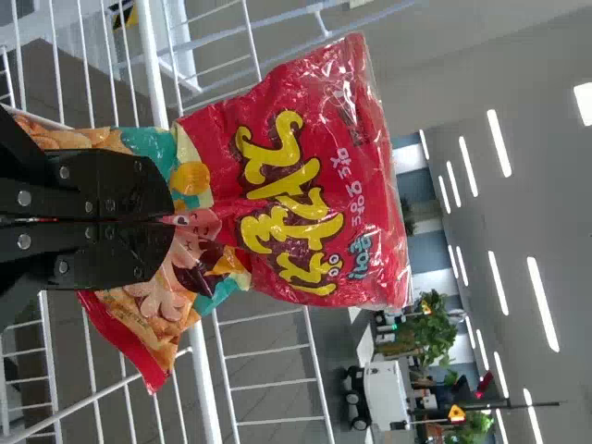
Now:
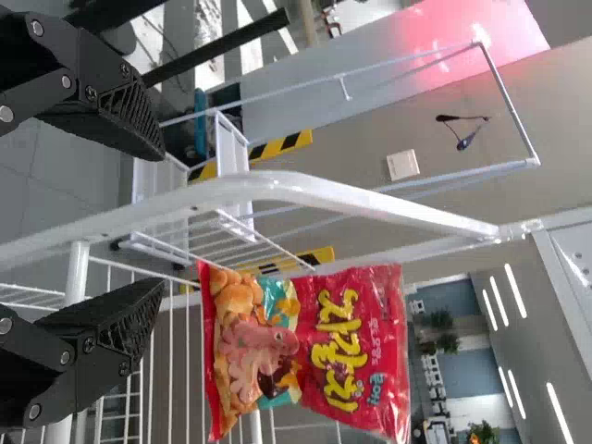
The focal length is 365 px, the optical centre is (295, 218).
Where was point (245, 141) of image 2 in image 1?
out of view
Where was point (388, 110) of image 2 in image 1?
out of view
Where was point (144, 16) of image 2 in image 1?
out of view
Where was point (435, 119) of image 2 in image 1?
out of view
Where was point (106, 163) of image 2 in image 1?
out of view
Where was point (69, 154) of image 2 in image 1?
out of view
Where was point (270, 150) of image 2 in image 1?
out of view
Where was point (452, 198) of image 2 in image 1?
[417, 23]
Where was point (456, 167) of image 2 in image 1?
out of view
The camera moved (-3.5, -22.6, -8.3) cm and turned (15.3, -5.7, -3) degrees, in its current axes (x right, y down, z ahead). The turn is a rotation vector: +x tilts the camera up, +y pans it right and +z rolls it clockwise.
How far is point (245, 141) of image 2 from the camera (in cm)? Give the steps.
Same point in image 1: out of view, so can't triangulate
Estimated depth ≈ 179.2 cm
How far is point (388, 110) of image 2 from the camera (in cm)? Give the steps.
Same point in image 1: out of view, so can't triangulate
Estimated depth ≈ 168.6 cm
